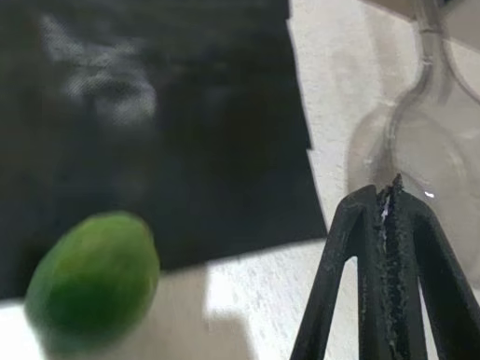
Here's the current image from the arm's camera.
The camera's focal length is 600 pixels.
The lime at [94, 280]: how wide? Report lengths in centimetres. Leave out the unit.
7.8
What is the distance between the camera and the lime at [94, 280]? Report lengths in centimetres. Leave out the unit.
31.6
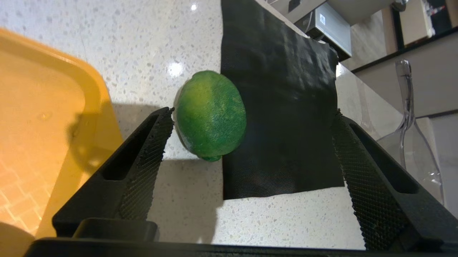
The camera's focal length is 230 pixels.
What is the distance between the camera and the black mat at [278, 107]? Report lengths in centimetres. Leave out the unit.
34.0
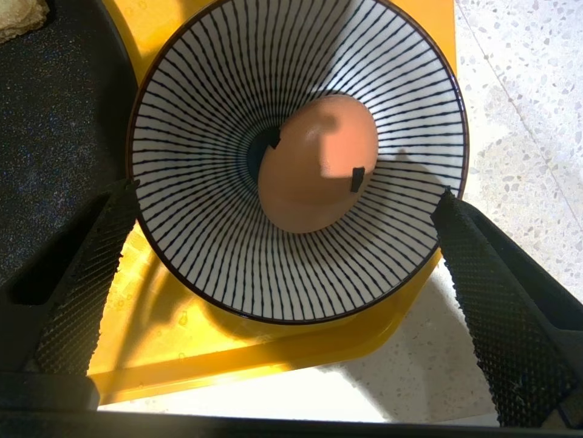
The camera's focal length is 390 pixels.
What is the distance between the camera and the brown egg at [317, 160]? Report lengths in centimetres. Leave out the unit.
14.4
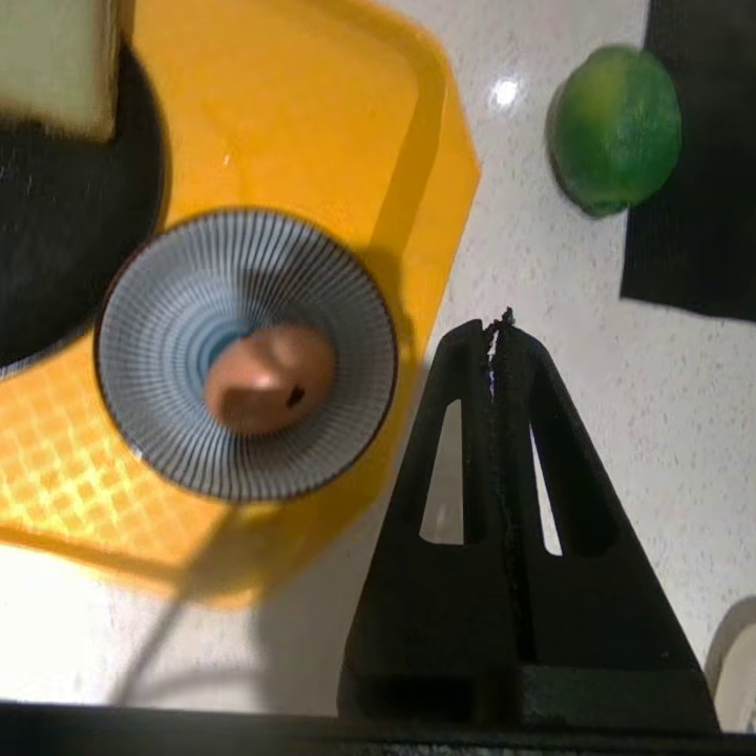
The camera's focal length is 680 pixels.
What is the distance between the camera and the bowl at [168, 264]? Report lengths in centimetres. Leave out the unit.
26.9
